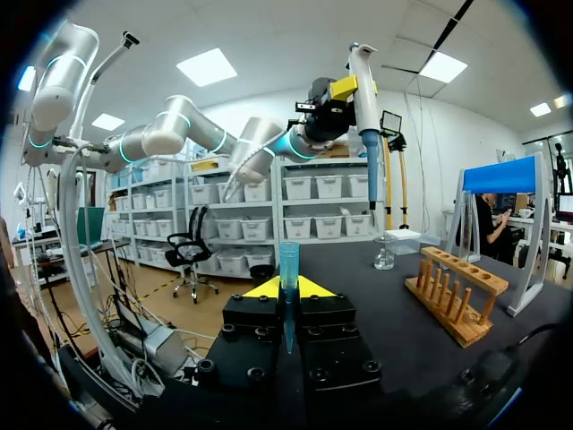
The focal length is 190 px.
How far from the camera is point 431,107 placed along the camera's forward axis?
216.2cm

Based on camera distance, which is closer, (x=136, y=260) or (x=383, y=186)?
(x=383, y=186)

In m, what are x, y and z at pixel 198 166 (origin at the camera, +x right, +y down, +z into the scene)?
(-1.176, -0.550, 2.180)

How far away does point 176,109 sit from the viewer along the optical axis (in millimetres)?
431

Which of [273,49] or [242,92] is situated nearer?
[273,49]

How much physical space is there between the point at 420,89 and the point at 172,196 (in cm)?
405.0

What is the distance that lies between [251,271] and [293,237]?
22.68 inches

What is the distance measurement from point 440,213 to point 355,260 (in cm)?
263.2

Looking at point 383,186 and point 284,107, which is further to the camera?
point 284,107

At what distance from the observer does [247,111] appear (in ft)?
8.341

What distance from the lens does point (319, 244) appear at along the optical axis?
2.740 ft

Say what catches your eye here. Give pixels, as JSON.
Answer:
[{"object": "little glass beaker", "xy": [384, 256]}]

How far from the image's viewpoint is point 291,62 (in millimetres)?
1822

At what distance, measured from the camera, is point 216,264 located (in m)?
2.124

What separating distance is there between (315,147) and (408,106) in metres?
2.974

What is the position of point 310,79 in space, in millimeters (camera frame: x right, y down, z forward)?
(282, -1828, 2203)

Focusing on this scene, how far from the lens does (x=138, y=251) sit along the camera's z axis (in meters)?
2.432

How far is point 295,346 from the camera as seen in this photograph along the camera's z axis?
0.206 metres
